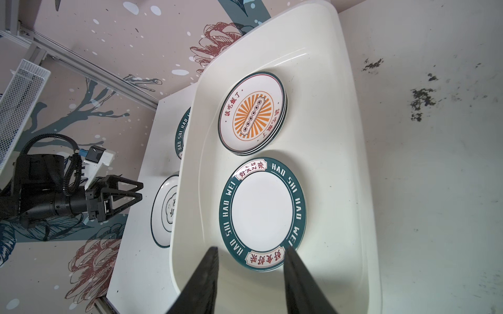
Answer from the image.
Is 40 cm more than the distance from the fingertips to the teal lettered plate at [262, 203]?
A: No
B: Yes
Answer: B: Yes
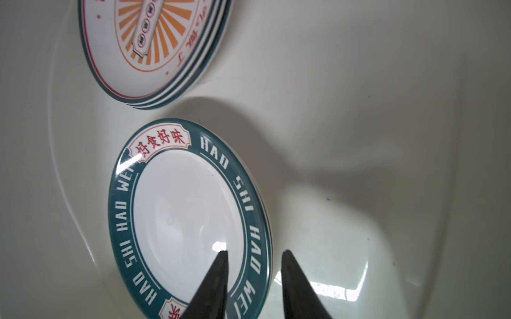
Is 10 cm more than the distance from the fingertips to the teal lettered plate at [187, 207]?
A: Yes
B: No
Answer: A: Yes
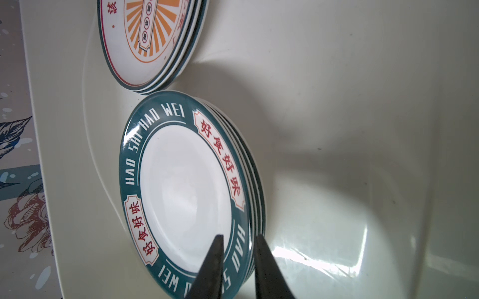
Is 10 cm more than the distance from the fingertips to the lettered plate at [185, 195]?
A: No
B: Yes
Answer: B: Yes
